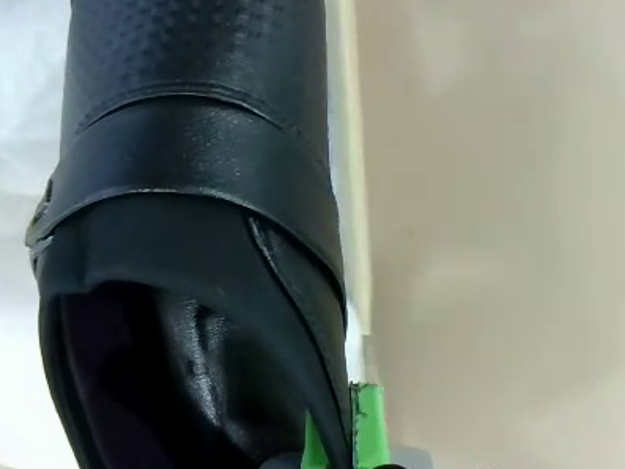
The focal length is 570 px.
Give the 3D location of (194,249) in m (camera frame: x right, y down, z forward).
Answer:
(-0.020, 0.002, 0.094)

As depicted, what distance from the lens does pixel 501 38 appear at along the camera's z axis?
33.4 centimetres

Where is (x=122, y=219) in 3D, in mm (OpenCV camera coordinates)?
(-33, -3, 96)

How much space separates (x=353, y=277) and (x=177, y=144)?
166 mm

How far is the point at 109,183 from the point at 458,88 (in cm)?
29.0

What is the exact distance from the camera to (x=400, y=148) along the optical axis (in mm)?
360

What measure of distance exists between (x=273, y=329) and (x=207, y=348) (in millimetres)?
49

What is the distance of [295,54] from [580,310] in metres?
0.336

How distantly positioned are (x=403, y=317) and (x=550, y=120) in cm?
16.7

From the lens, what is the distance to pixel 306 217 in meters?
0.108

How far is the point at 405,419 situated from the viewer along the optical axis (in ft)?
1.360

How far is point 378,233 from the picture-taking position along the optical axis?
1.236ft

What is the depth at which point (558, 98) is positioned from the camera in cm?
34.0

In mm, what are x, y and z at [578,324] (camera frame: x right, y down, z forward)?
(192, 66, 381)

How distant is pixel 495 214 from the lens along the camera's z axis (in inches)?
14.40

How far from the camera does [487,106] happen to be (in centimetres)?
34.7

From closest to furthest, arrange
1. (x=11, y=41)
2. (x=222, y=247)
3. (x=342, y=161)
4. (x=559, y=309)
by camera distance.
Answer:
(x=222, y=247)
(x=342, y=161)
(x=11, y=41)
(x=559, y=309)

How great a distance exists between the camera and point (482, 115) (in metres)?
0.349

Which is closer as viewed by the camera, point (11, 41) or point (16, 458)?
point (11, 41)

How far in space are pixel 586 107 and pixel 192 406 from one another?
31.7cm

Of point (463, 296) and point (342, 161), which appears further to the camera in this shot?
point (463, 296)

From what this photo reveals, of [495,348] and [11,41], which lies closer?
[11,41]

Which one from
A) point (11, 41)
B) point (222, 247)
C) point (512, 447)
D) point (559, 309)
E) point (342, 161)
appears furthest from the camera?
point (512, 447)
